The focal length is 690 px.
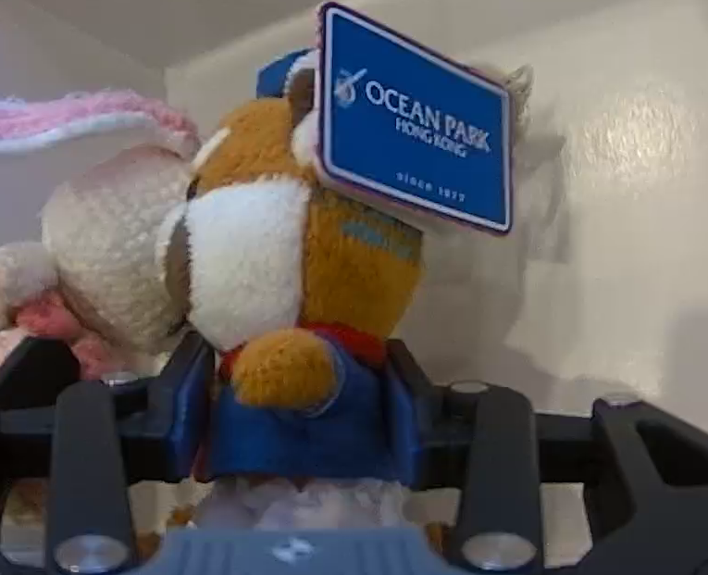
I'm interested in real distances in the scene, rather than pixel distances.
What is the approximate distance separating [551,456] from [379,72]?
0.237 feet

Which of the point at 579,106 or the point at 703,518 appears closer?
the point at 703,518

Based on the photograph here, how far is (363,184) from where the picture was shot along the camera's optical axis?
4.69 inches

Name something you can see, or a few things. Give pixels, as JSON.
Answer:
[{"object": "rabbit", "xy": [115, 242]}]

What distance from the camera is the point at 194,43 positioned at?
0.28 m

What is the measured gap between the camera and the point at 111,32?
26.8 centimetres

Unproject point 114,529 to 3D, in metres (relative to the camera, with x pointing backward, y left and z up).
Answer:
(-0.062, 0.023, -0.024)

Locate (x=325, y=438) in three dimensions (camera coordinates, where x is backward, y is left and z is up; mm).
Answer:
(-114, 5, -25)

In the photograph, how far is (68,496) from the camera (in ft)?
0.22

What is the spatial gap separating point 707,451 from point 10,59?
0.857ft

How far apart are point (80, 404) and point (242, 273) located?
0.04 meters

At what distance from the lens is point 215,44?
0.937 ft

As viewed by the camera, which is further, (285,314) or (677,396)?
(677,396)

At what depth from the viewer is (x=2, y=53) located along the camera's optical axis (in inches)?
9.15

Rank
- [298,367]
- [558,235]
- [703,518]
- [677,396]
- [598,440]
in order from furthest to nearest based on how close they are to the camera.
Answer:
[558,235], [677,396], [298,367], [598,440], [703,518]

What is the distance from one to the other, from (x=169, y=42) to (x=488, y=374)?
194 mm

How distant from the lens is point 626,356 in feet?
0.62

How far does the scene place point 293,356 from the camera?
11.1cm
